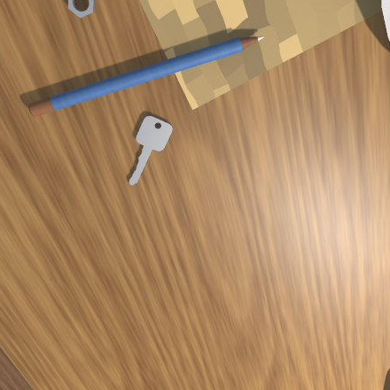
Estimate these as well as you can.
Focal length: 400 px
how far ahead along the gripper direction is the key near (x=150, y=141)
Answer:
170 mm.
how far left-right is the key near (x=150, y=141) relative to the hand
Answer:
15 mm left.
